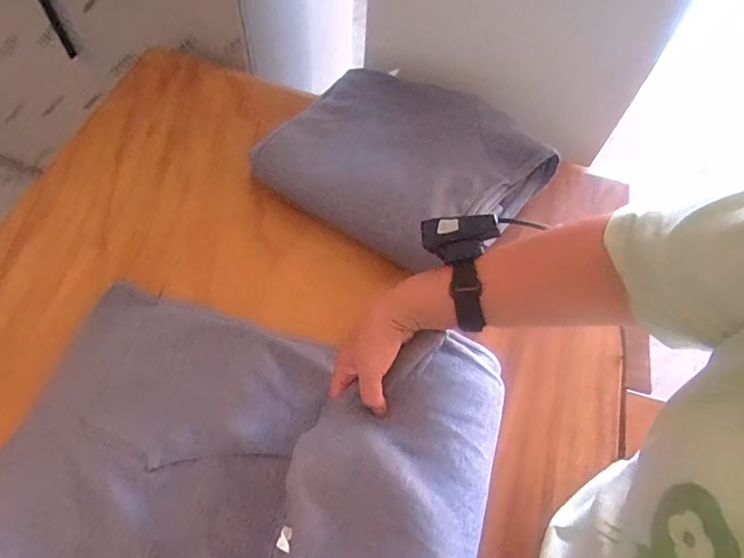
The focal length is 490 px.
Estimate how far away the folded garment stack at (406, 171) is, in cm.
62.2
